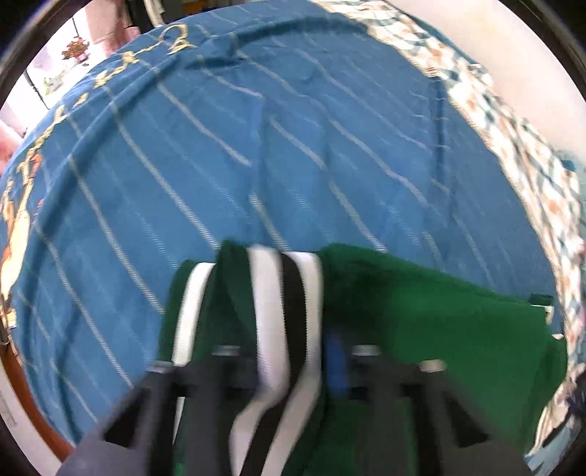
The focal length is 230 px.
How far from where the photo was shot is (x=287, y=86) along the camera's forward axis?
195 mm

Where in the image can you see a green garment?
(439, 322)

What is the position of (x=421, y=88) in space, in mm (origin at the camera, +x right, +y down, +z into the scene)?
(211, -266, 260)

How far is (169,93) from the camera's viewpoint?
16.5cm

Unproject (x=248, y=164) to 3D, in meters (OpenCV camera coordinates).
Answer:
(-0.036, -0.064, 0.163)

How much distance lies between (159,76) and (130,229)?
188mm

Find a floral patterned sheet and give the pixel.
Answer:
(513,146)

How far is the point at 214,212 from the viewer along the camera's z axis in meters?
0.15

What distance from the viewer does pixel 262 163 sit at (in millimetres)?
165

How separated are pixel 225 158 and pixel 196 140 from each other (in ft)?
0.11

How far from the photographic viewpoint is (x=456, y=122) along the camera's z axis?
25.9cm

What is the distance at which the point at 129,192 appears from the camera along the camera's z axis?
13.8 cm

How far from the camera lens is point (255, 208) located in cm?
15.5

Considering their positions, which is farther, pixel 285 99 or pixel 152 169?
pixel 285 99

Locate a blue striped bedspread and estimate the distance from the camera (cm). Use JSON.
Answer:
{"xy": [256, 146], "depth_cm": 16.8}

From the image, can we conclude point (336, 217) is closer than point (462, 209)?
Yes

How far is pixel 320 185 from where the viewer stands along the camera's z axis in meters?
0.17

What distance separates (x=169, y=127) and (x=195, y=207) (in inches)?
3.53

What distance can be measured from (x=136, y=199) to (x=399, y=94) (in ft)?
1.10
